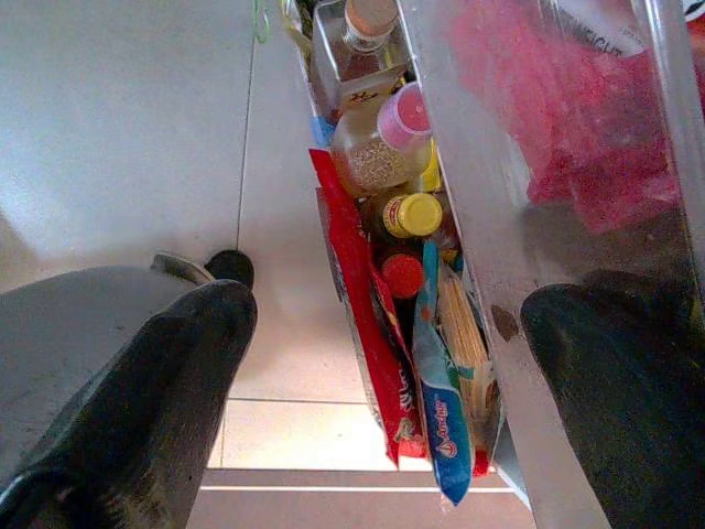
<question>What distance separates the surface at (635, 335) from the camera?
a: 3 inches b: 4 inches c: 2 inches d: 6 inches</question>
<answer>a</answer>
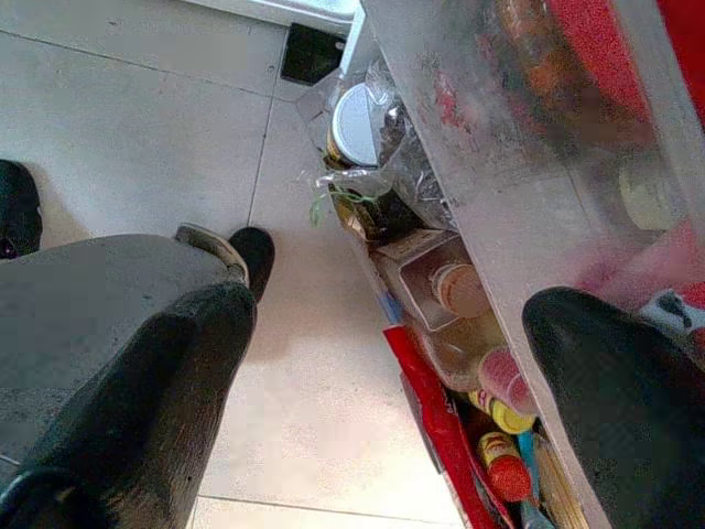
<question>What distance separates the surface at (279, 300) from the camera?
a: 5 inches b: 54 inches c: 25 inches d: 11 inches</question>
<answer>c</answer>
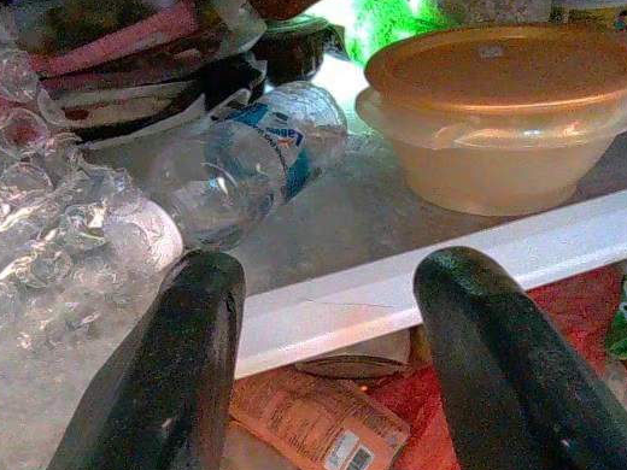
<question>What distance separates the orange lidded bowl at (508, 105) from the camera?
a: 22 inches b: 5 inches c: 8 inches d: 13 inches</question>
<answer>c</answer>
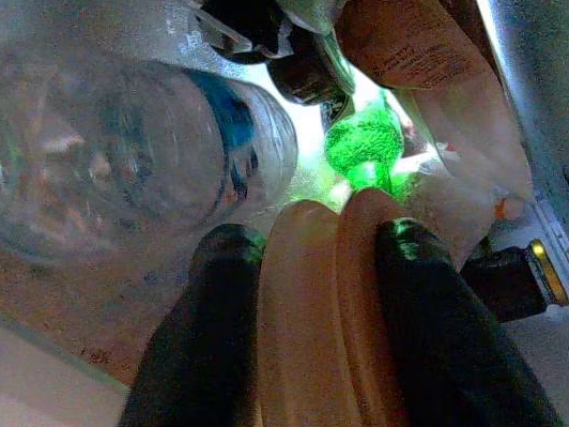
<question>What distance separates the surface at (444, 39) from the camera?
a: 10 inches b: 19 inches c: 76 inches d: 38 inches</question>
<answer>a</answer>
